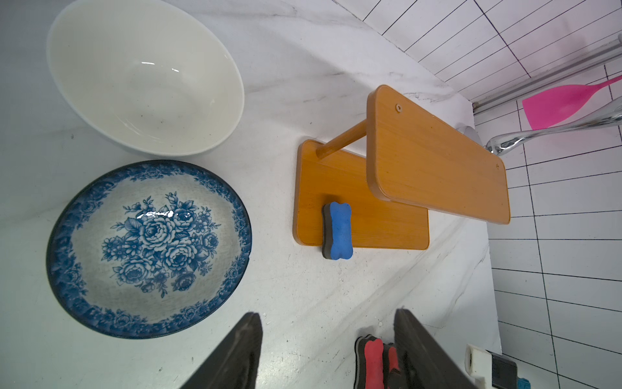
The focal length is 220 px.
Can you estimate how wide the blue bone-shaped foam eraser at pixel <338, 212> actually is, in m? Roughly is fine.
0.04 meters.
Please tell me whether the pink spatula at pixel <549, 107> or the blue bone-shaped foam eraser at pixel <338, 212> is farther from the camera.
The pink spatula.
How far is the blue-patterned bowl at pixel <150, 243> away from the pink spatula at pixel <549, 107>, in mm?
789 millimeters.
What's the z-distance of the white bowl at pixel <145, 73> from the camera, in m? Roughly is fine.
0.21 meters.
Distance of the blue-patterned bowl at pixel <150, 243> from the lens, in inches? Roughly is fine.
7 inches.
